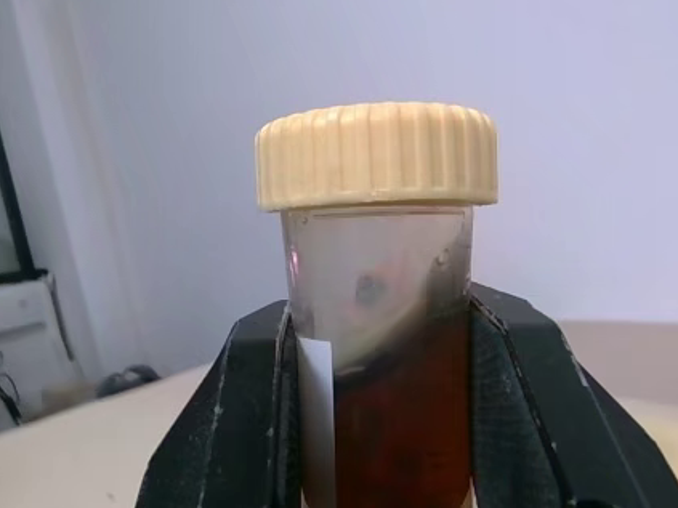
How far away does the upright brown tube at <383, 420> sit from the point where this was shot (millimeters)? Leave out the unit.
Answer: 77
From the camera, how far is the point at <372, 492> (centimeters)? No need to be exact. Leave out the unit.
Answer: 8
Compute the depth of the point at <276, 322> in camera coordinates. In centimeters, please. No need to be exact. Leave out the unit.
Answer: 8
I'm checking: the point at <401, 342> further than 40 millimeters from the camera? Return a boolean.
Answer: true
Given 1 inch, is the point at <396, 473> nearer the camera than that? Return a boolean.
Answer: false
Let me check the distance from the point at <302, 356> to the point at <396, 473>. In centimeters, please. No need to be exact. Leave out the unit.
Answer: 2
